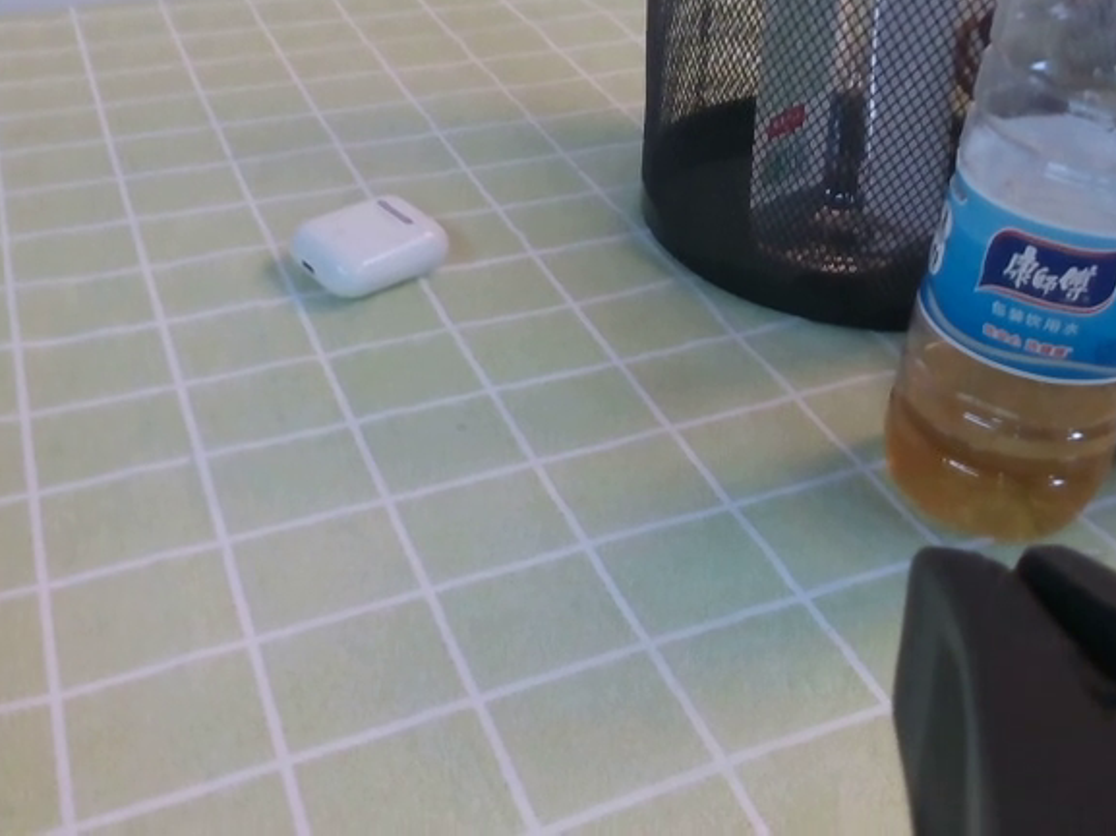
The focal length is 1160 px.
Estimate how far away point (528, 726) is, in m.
0.293
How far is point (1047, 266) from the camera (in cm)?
29.0
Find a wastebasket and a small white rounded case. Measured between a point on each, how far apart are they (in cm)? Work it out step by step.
Wastebasket: at (813, 120), depth ≈ 41.3 cm
Small white rounded case: at (370, 246), depth ≈ 43.7 cm
Difference in the image plane ≈ 16.5 cm
Depth difference = 43.7 - 41.3 = 2.4 cm
Distance = √(difference in the image plane² + depth difference²) = √(16.5² + 2.4²) = 16.7 cm
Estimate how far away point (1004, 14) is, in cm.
28.2
